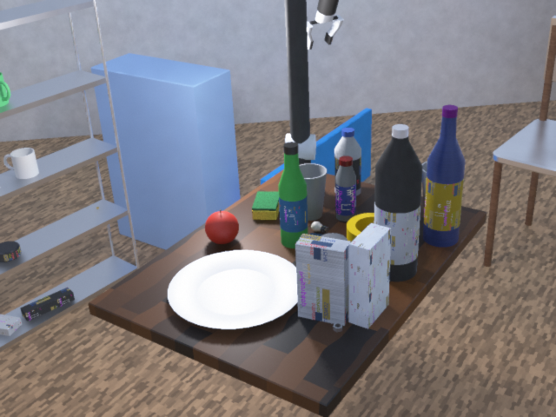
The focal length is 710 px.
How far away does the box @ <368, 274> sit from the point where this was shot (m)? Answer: 1.23 metres
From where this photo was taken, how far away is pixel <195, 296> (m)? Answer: 1.39 metres
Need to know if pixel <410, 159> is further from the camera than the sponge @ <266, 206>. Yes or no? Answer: no
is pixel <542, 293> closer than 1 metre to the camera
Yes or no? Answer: no
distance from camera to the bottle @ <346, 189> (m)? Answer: 1.60 metres
